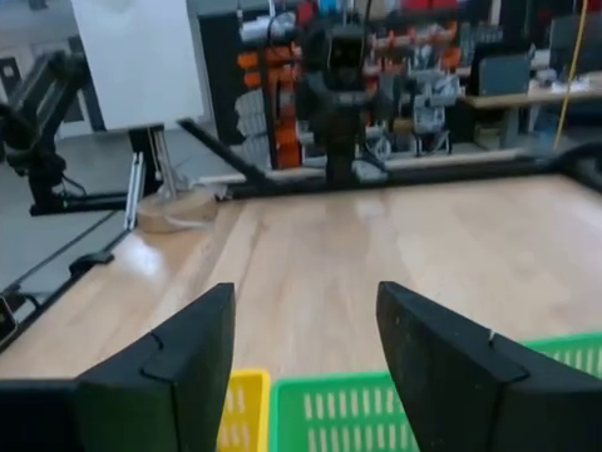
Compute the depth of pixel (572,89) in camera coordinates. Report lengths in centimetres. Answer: 206.0cm or so.
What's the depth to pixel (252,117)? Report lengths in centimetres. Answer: The camera is 274.3cm from pixel (252,117).
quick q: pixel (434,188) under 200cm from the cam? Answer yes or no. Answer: yes
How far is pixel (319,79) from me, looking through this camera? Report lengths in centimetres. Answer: 50.3cm, roughly.
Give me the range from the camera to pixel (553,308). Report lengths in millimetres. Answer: It's 383mm away.
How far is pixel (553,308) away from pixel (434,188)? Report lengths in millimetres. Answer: It comes to 352mm.
